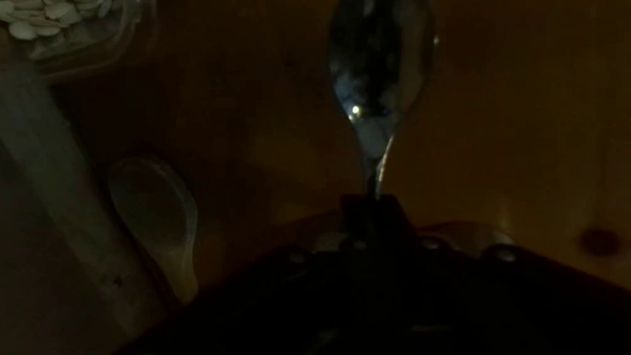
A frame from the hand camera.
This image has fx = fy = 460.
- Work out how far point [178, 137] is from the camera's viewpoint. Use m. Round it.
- Point [178, 137] is at a depth of 0.26 m.
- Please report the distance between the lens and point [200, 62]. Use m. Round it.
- Measured from the camera, point [200, 62] is 0.23 m away.
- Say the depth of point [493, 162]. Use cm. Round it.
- In camera coordinates, point [493, 162] has a depth of 22 cm.
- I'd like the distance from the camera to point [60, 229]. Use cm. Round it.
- Point [60, 229] sits 26 cm from the camera.
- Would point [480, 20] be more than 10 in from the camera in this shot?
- no
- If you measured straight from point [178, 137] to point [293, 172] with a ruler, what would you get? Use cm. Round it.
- The estimated distance from point [293, 172] to point [178, 137] is 7 cm.
